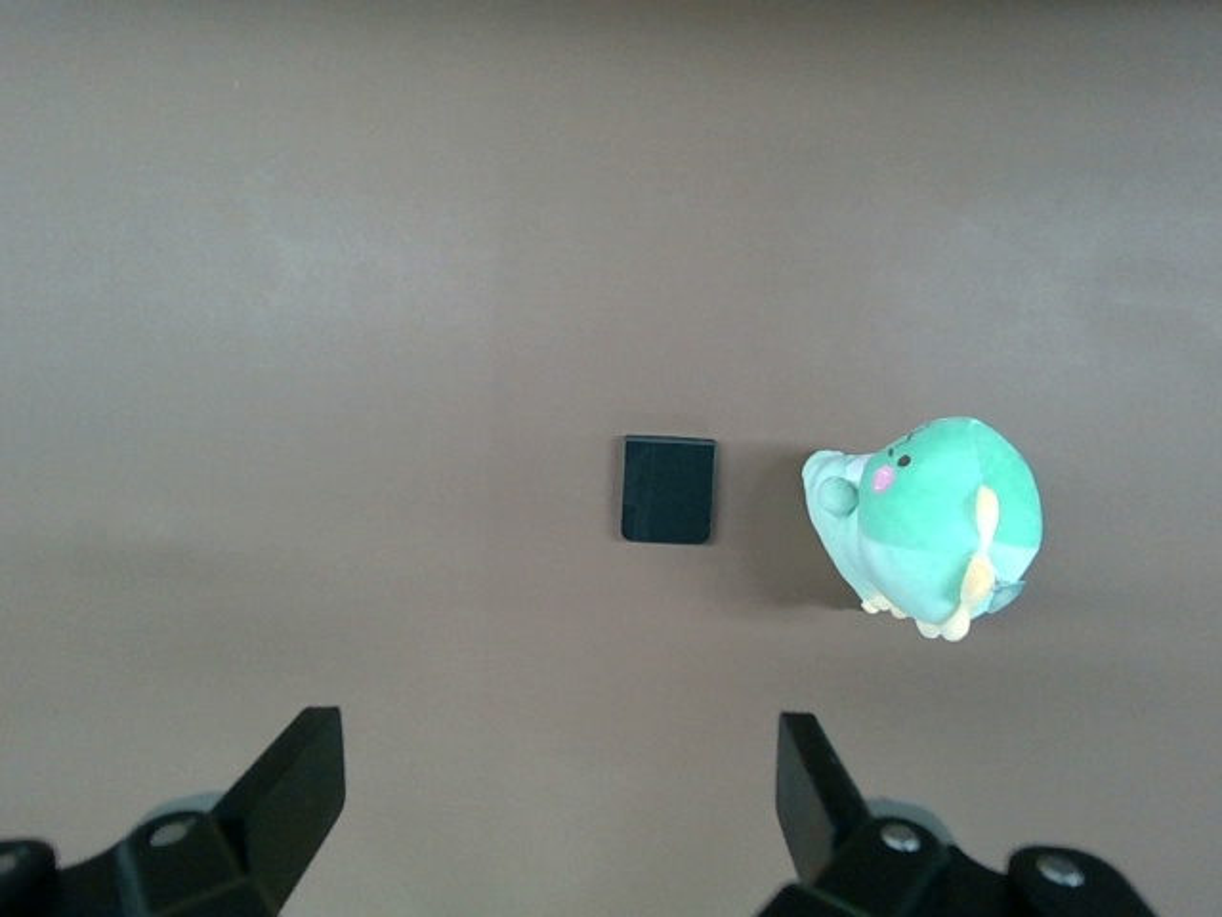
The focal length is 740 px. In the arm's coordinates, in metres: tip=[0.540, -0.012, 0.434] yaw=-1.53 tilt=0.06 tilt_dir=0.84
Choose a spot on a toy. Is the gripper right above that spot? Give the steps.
Toy: pixel (930, 520)
Spot straight below the gripper: (621, 495)
Gap right in the picture ≈ 0.181 m
Gap up in the picture ≈ 0.005 m (measured in the arm's xy plane; from this camera angle, the point appears below the landing spot)
Picture right, in the arm's axes = (cos(yaw), sin(yaw)) = (cos(-1.53), sin(-1.53)) = (0.041, -0.999)
Picture up, in the arm's axes = (-sin(yaw), cos(yaw)) = (0.999, 0.041)
Move = gap right × picture right + gap up × picture up = 0.181 × (0.041, -0.999) + 0.005 × (0.999, 0.041) = (0.012, -0.181) m
New position = tip + move = (0.540, -0.012) + (0.012, -0.181) = (0.552, -0.193) m
Distance to move = √(0.012² + (-0.181)²) = 0.181 m
Lined up (within 0.02 m)? 0.181 ≥ 0.02, so no
